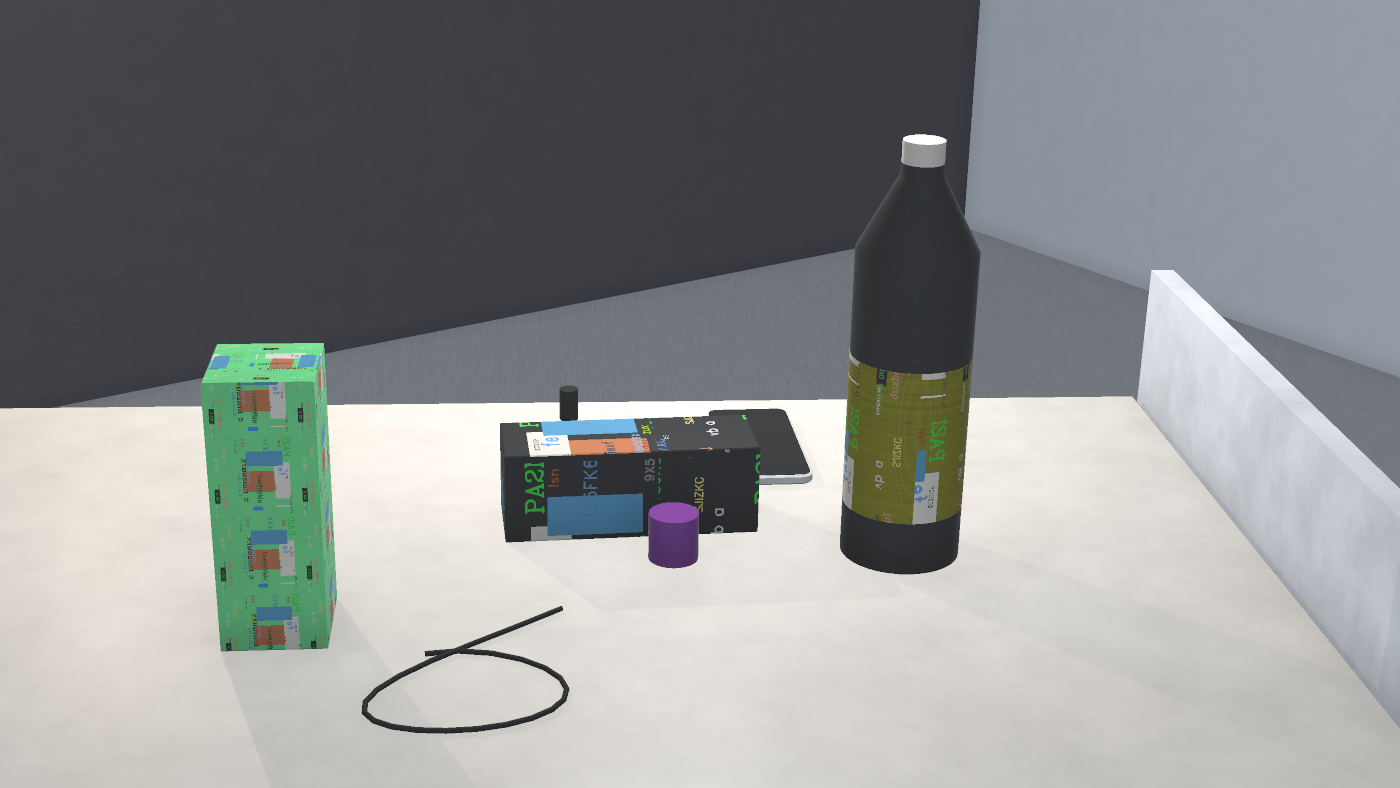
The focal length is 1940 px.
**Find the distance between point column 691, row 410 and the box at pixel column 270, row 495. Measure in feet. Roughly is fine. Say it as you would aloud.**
Two feet.

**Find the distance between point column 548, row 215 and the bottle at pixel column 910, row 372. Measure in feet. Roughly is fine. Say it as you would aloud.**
Ten feet.

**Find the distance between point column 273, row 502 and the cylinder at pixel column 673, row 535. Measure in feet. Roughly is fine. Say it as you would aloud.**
One foot.

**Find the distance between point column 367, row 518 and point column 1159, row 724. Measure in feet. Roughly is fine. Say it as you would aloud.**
Two feet.

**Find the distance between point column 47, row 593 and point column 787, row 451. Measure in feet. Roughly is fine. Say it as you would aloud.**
Two feet.

